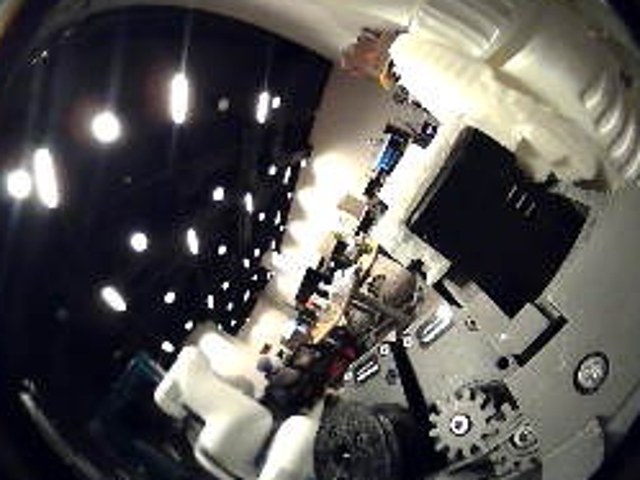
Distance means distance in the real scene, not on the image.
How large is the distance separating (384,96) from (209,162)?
4613 mm

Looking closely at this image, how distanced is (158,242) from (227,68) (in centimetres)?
354.8

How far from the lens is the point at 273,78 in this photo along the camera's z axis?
137.79 inches

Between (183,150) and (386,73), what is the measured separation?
3.403 metres

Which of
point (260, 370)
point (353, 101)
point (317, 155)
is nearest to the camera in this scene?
point (260, 370)

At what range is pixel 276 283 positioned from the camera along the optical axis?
28.410ft

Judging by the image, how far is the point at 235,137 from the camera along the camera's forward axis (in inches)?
145.92

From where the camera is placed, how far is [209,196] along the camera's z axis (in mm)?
3940

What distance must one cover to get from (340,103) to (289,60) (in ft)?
6.724

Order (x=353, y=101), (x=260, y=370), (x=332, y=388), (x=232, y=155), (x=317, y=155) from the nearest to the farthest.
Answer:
(x=332, y=388)
(x=260, y=370)
(x=232, y=155)
(x=353, y=101)
(x=317, y=155)

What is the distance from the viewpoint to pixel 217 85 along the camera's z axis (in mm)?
2609

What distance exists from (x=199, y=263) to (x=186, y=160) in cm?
267.3

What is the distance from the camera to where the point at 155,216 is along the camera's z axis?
2947 millimetres

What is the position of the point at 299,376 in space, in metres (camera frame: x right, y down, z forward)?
(-0.294, 1.798, 2.275)

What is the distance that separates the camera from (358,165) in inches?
215.53

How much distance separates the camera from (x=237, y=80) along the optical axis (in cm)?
287.5

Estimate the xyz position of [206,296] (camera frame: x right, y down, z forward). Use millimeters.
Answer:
(-3478, 1762, 5454)

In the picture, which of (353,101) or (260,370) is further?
(353,101)

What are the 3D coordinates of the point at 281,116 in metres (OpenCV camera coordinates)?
(-1.066, -3.233, 4.535)

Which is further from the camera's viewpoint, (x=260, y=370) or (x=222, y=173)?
(x=222, y=173)

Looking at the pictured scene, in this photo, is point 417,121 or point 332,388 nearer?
point 332,388

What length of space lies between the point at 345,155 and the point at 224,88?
381.8 cm

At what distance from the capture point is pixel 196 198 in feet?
12.021
